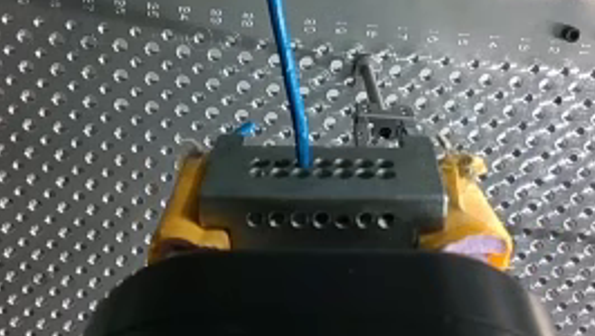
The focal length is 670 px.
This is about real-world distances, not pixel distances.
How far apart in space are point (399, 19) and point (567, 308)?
0.882 feet

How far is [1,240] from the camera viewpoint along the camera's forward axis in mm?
487

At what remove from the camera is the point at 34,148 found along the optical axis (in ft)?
1.610

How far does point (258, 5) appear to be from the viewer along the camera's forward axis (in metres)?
0.445

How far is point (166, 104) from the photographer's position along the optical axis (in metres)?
0.474

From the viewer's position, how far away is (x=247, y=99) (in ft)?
1.544

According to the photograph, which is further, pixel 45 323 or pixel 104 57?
pixel 45 323

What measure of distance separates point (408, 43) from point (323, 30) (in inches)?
2.30

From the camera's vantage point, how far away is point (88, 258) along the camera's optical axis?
0.493 metres

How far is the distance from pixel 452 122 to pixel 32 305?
0.336 metres

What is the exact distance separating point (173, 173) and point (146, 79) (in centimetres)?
7.2

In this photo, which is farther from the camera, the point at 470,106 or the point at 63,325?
the point at 63,325

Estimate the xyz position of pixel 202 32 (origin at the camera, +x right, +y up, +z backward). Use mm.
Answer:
(-64, 91, -454)

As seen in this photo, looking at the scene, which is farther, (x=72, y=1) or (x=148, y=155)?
(x=148, y=155)

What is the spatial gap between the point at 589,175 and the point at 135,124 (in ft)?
1.078

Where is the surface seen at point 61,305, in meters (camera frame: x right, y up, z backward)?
(-0.174, -0.102, -0.511)

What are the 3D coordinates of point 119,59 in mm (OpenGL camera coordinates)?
(-120, 73, -460)

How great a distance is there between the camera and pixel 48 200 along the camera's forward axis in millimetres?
472

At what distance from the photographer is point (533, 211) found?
496 millimetres

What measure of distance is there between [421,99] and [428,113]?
0.011 metres

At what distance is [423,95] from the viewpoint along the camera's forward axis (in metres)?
0.464
